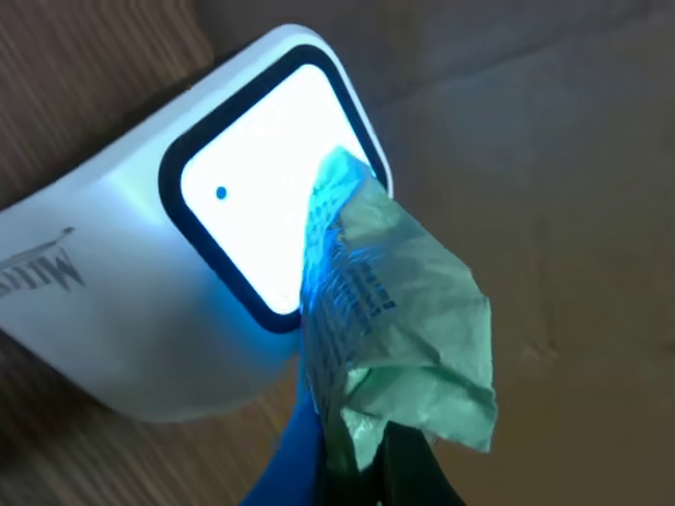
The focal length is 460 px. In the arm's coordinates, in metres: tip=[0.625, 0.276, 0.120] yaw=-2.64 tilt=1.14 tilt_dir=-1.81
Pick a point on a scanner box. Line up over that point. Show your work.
Scanner box: pixel (132, 316)
Where the gripper would land: (366, 418)
Offset right in the picture ~ -0.017 m
Offset up in the picture ~ 0.024 m
Picture right, in the arm's axes = (cos(yaw), sin(yaw)) = (cos(-2.64), sin(-2.64)) = (-0.877, -0.481)
Picture up, in the arm's axes = (-sin(yaw), cos(yaw)) = (0.481, -0.877)
Move = offset right * picture right + offset up * picture up = -0.017 * (-0.877, -0.481) + 0.024 * (0.481, -0.877) = (0.026, -0.013) m
Goal = tip + move = (0.625, 0.276) + (0.026, -0.013) = (0.651, 0.263) m
Length of the move = sqrt(0.026**2 + (-0.013)**2) = 0.029 m
Lined up before the move (within 0.02 m)? 0.029 >= 0.02, so no
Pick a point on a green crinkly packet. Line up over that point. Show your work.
Green crinkly packet: pixel (405, 331)
Where the gripper would land: (366, 418)
Offset right in the picture ~ -0.015 m (as if seen from straight overhead; perspective puts the point's pixel right of the landing spot)
Offset up in the picture ~ 0.015 m
Picture right, in the arm's axes = (cos(yaw), sin(yaw)) = (cos(-2.64), sin(-2.64)) = (-0.877, -0.481)
Picture up, in the arm's axes = (-sin(yaw), cos(yaw)) = (0.481, -0.877)
Move = offset right * picture right + offset up * picture up = -0.015 * (-0.877, -0.481) + 0.015 * (0.481, -0.877) = (0.020, -0.006) m
Goal = tip + move = (0.625, 0.276) + (0.020, -0.006) = (0.645, 0.270) m
Length of the move = sqrt(0.020**2 + (-0.006)**2) = 0.021 m
Lined up before the move (within 0.02 m)? 0.021 >= 0.02, so no
